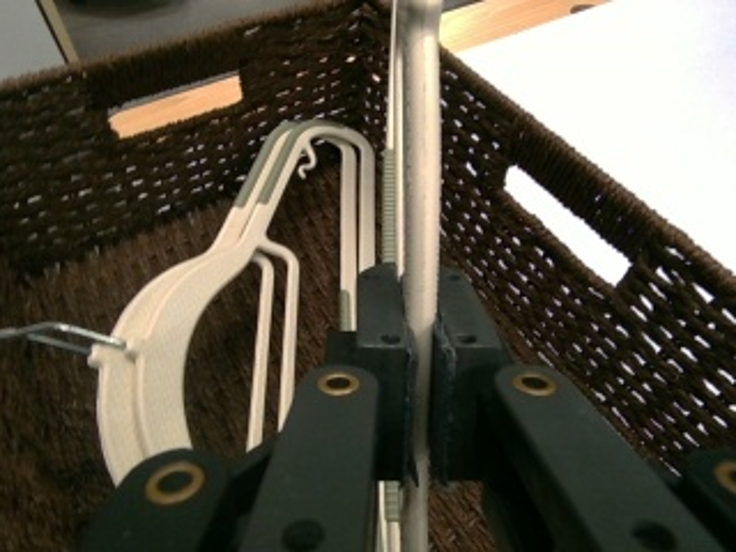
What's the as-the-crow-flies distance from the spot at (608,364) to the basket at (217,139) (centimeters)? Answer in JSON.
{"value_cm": 26.3}
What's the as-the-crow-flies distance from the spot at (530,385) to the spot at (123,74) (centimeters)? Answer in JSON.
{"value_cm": 26.7}
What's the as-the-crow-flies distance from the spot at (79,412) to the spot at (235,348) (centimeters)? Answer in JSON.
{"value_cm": 8.7}
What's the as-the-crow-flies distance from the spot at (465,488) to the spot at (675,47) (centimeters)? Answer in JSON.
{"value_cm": 51.1}
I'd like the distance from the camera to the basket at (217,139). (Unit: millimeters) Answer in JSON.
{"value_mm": 317}
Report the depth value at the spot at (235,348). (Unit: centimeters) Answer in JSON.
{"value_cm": 28.7}
